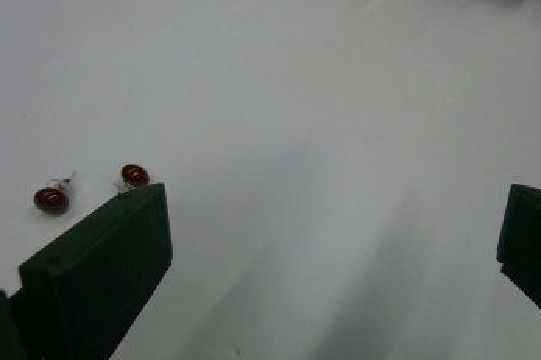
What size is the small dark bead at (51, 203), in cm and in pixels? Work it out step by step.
Physical span ≈ 1.0 cm
Edges: (51, 187), (51, 214)
Apparent span = 214 − 187 = 27 px
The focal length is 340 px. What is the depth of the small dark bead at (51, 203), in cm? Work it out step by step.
Depth = focal length × physical span ÷ apparent span = 340 × 1.0 ÷ 27 = 12.6 cm
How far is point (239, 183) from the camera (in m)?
0.153
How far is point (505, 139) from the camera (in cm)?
19.1
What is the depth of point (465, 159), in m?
0.178
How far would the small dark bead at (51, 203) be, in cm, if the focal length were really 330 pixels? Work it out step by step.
Depth = focal length × physical span ÷ apparent span = 330 × 1.0 ÷ 27 = 12.2 cm
